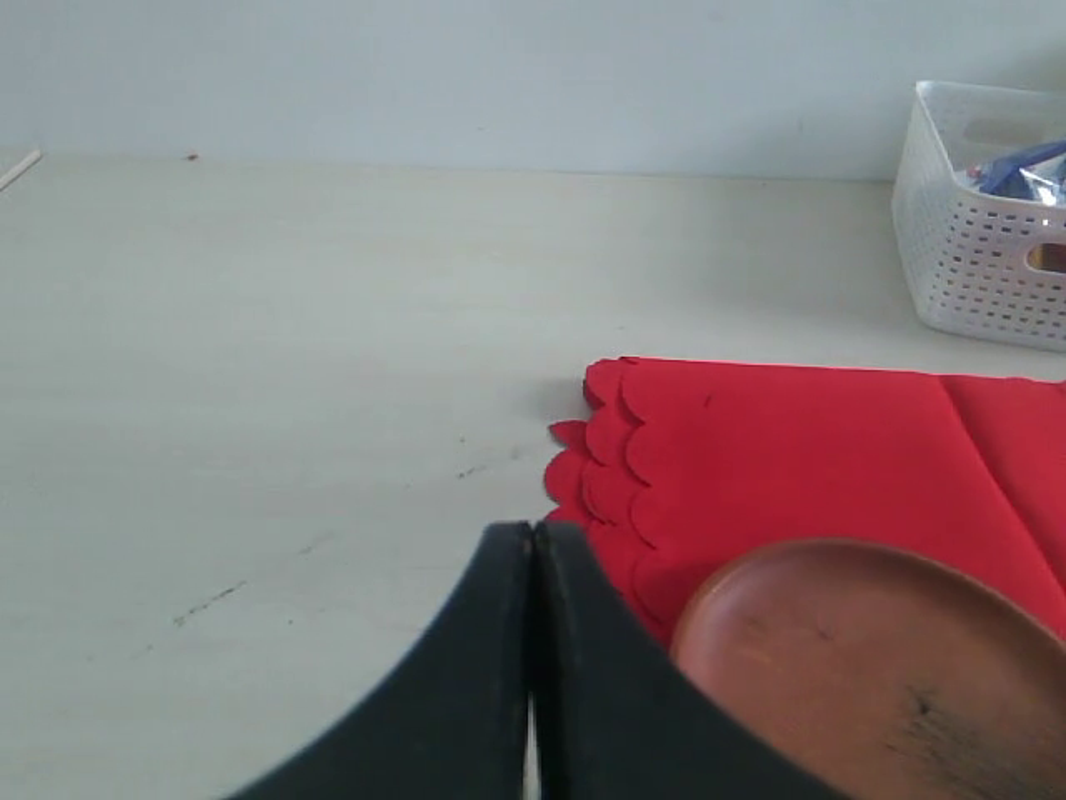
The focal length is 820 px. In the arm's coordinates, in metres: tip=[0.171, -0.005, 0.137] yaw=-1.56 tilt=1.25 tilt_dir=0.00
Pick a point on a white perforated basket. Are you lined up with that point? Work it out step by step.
White perforated basket: at (983, 219)
Spot straight below the gripper: below the image
Error right in the image ~ 0.239 m
Error up in the image ~ 0.312 m
Image right, in the arm's axes = (cos(yaw), sin(yaw)) = (cos(-1.56), sin(-1.56)) = (0.011, -1.000)
Image up, in the arm's axes = (-sin(yaw), cos(yaw)) = (1.000, 0.011)
Move = error right * image right + error up * image up = 0.239 * (0.011, -1.000) + 0.312 * (1.000, 0.011) = (0.315, -0.236) m
Target = tip + move = (0.171, -0.005) + (0.315, -0.236) = (0.486, -0.241) m
Length of the move = sqrt(0.315**2 + (-0.236)**2) = 0.394 m
Lined up (within 0.02 m)? 0.394 >= 0.02, so no
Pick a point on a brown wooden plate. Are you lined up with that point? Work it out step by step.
Brown wooden plate: at (866, 669)
Spot straight below the gripper: below the image
Error right in the image ~ 0.120 m
Error up in the image ~ 0.083 m
Image right, in the arm's axes = (cos(yaw), sin(yaw)) = (cos(-1.56), sin(-1.56)) = (0.011, -1.000)
Image up, in the arm's axes = (-sin(yaw), cos(yaw)) = (1.000, 0.011)
Move = error right * image right + error up * image up = 0.120 * (0.011, -1.000) + 0.083 * (1.000, 0.011) = (0.084, -0.119) m
Target = tip + move = (0.171, -0.005) + (0.084, -0.119) = (0.255, -0.124) m
Length of the move = sqrt(0.084**2 + (-0.119)**2) = 0.146 m
Lined up (within 0.02 m)? 0.146 >= 0.02, so no
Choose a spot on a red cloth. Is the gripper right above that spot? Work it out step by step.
Red cloth: at (800, 440)
Spot straight below the gripper: below the image
Error right in the image ~ 0.131 m
Error up in the image ~ 0.205 m
Image right, in the arm's axes = (cos(yaw), sin(yaw)) = (cos(-1.56), sin(-1.56)) = (0.011, -1.000)
Image up, in the arm's axes = (-sin(yaw), cos(yaw)) = (1.000, 0.011)
Move = error right * image right + error up * image up = 0.131 * (0.011, -1.000) + 0.205 * (1.000, 0.011) = (0.206, -0.129) m
Target = tip + move = (0.171, -0.005) + (0.206, -0.129) = (0.377, -0.134) m
Length of the move = sqrt(0.206**2 + (-0.129)**2) = 0.243 m
Lined up (within 0.02 m)? 0.243 >= 0.02, so no
